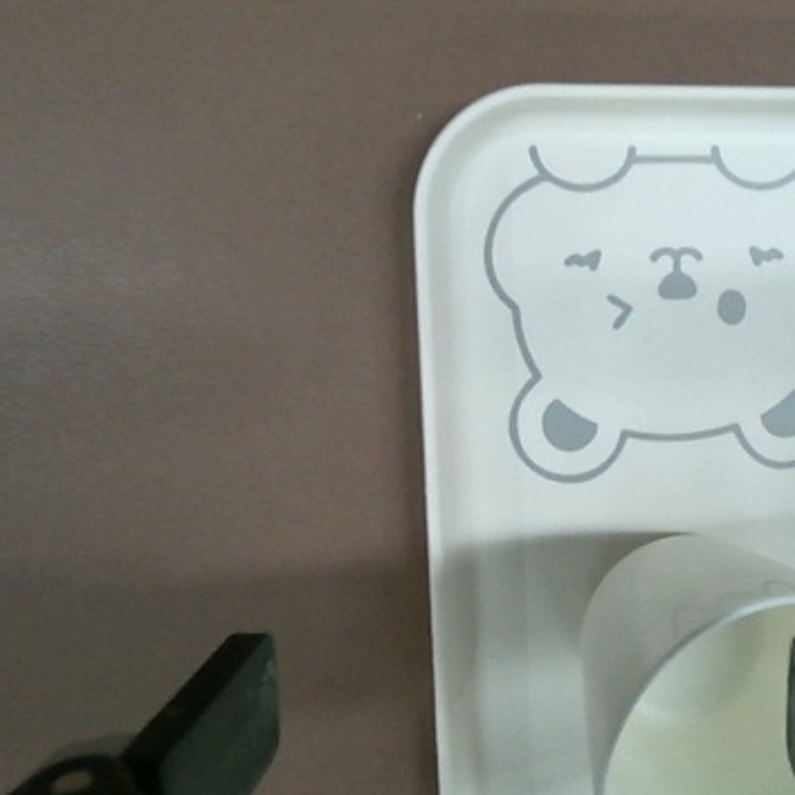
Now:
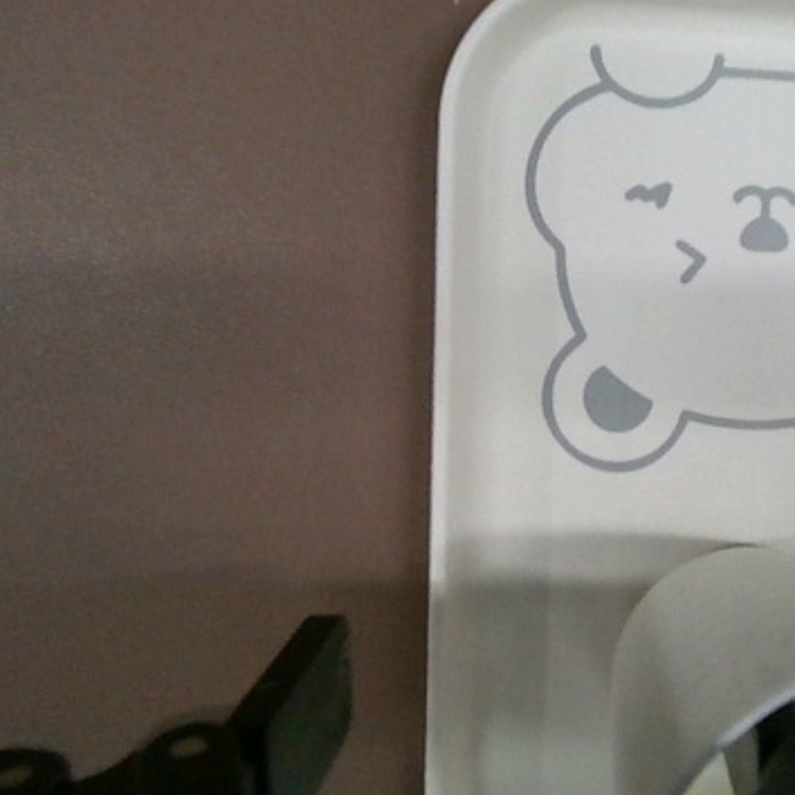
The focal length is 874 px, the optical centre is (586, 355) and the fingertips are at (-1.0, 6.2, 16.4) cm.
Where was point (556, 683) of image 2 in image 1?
[536, 655]
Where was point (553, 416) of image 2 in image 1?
[519, 442]
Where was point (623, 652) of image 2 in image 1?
[587, 625]
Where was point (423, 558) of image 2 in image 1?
[423, 562]
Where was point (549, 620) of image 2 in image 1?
[527, 605]
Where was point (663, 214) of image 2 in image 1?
[596, 275]
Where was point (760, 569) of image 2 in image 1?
[690, 551]
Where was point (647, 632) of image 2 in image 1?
[606, 606]
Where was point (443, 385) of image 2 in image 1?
[430, 424]
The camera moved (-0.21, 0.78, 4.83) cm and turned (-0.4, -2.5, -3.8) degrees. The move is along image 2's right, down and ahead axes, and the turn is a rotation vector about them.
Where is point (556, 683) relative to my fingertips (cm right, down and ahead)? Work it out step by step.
Match in image 1: (536, 655)
Lens distortion: small
Corrected for the turn = (536, 655) rotated by (0.4, 2.5, 3.8) degrees = (555, 645)
Shift in y = 645 - 683 = -38 px
Pixels from centre = 645 - 355 = 290 px
Depth = (focal length * move down - pixels from centre * move ahead) / shift = (874 * 0.78 - 290 * 4.83) / (-38) = (681.72 - 1400.7) / (-38) = -718.98 / (-38) = 18.9 cm
Right of the camera = (x - centre x) * depth / focal length = (556 - 586) * 18.9 / 874 = -0.6 cm
Down from the camera = (y - centre y) * depth / focal length = (683 - 355) * 18.9 / 874 = 7.1 cm
From the fingertips = (right, down, depth) - fingertips = (-0.6, 7.1, 18.9) - (-1.0, 6.2, 16.4) = (0.4, 0.9, 2.5) cm
If I closed now, would that point be between the fingertips? no
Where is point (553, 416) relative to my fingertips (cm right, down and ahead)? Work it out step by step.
Match in image 1: (519, 442)
Lens distortion: small
Corrected for the turn = (519, 442) rotated by (0.4, 2.5, 3.8) degrees = (552, 432)
Shift in y = 432 - 416 = 16 px
Pixels from centre = 432 - 355 = 77 px
Depth = (focal length * move down - pixels from centre * move ahead) / shift = (874 * 0.78 - 77 * 4.83) / 16 = (681.72 - 371.91) / 16 = 309.81 / 16 = 19.4 cm
Right of the camera = (x - centre x) * depth / focal length = (553 - 586) * 19.4 / 874 = -0.7 cm
Down from the camera = (y - centre y) * depth / focal length = (416 - 355) * 19.4 / 874 = 1.4 cm
From the fingertips = (right, down, depth) - fingertips = (-0.7, 1.4, 19.4) - (-1.0, 6.2, 16.4) = (0.3, -4.8, 3.0) cm
If I closed now, would that point be between the fingertips? no
